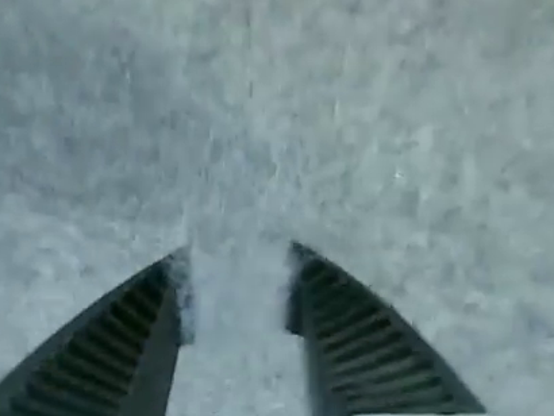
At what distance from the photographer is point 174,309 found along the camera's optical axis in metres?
0.121

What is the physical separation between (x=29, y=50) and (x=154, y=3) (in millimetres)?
41

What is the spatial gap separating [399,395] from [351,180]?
97mm

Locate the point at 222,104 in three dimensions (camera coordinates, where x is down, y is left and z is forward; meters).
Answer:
(-0.031, 0.016, 0.182)

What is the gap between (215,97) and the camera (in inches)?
7.16

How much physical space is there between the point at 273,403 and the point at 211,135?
3.12 inches

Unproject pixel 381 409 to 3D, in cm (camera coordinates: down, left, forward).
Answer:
(2.8, -1.5, 9.0)

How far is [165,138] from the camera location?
0.591ft

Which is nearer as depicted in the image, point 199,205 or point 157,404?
point 157,404

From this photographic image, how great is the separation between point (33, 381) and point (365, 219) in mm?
113

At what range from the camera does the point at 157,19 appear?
182 mm

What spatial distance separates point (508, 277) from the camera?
0.184 meters

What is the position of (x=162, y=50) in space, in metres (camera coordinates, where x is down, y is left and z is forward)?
(-0.048, 0.035, 0.182)

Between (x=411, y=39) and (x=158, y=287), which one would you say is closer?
(x=158, y=287)

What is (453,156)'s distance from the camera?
185mm

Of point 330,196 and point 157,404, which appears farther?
point 330,196

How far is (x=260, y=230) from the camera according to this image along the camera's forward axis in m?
0.180

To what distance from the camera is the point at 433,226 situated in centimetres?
18.3

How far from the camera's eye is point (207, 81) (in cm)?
18.2

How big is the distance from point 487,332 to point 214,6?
125mm

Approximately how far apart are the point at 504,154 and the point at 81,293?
13.1 centimetres
